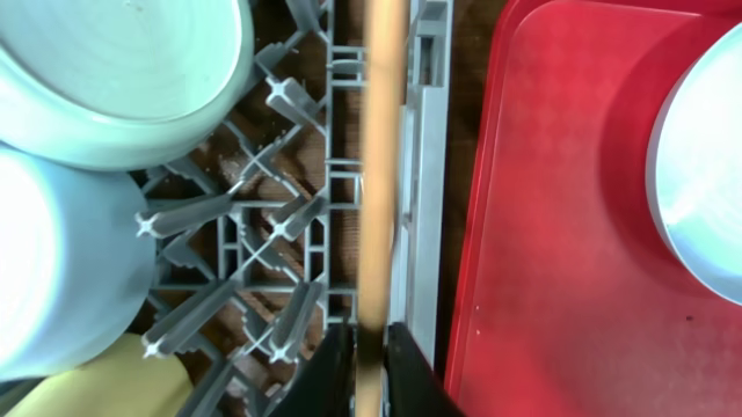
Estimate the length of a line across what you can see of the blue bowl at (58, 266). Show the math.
Real size: about 9.1 cm
Opposite edges: (77, 169), (77, 365)
Size in the image = 365 - 169 = 196 px
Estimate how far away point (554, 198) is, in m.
0.239
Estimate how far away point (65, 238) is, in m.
0.148
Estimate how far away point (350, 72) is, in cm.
21.6
